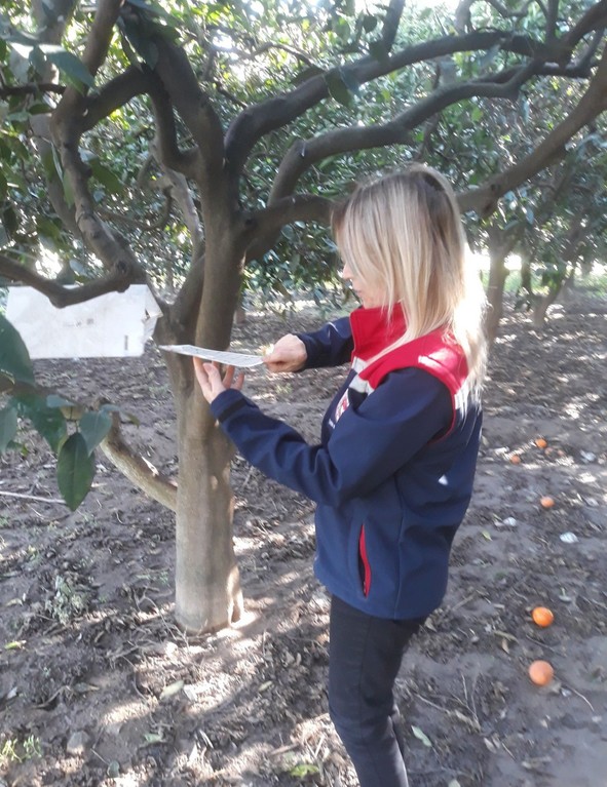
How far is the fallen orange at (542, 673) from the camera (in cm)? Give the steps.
Endpoints: (540, 659), (540, 686)
Actual size ≈ 10.0 cm
Size in pixels = 686 - 659 = 27 px
Focal length ≈ 660 px
Depth = focal length * actual size / size in pixels = 660 * 10.0 / 27 = 244.4 cm
